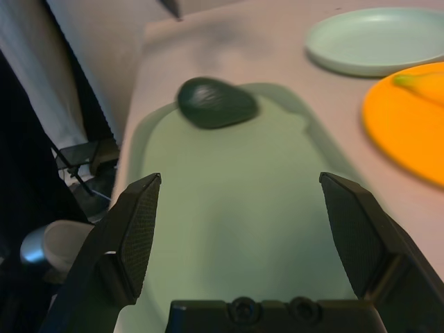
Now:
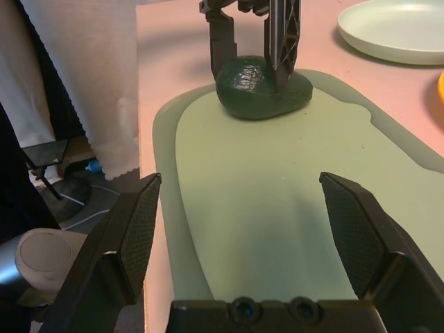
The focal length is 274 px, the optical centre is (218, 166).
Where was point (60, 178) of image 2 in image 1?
[92, 176]
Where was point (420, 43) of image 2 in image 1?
[380, 55]
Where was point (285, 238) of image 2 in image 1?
[203, 225]
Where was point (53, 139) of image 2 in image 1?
[86, 141]
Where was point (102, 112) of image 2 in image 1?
[127, 117]
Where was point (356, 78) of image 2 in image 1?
[311, 90]
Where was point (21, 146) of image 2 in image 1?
[59, 147]
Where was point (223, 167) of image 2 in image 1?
[175, 169]
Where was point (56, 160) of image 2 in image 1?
[87, 160]
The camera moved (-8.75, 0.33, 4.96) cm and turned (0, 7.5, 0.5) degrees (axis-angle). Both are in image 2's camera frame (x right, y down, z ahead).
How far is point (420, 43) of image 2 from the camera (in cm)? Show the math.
Match in image 1: (380, 55)
Lens distortion: small
Corrected for the turn = (380, 55) rotated by (0, -7.5, -0.5) degrees = (334, 61)
Shift in x = 334 − 420 = -86 px
Pixels from centre = 334 − 218 = 116 px
Depth = (focal length × move right − pixels from centre × move ahead) ÷ shift = (274 × (-8.75) − 116 × 4.96) ÷ (-86) = (-2397.5 − 575.36) ÷ (-86) = -2972.86 ÷ (-86) = 34.6 cm
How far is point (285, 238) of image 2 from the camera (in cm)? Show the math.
Match in image 1: (203, 225)
Lens distortion: small
Corrected for the turn = (203, 225) rotated by (0, -7.5, -0.5) degrees = (167, 226)
Shift in x = 167 − 285 = -118 px
Pixels from centre = 167 − 218 = -51 px
Depth = (focal length × move right − pixels from centre × move ahead) ÷ shift = (274 × (-8.75) − (-51) × 4.96) ÷ (-118) = (-2397.5 − (-252.96)) ÷ (-118) = -2144.54 ÷ (-118) = 18.2 cm
